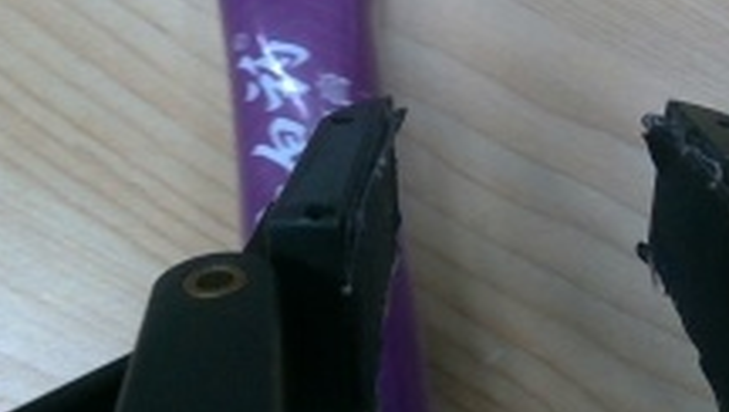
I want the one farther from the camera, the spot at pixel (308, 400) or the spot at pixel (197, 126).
The spot at pixel (197, 126).
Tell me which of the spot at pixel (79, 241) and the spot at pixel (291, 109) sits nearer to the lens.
The spot at pixel (291, 109).
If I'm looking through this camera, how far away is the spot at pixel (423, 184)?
Around 152 millimeters.
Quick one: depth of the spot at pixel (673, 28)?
Around 155 millimeters.
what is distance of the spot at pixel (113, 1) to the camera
Around 164 millimeters.
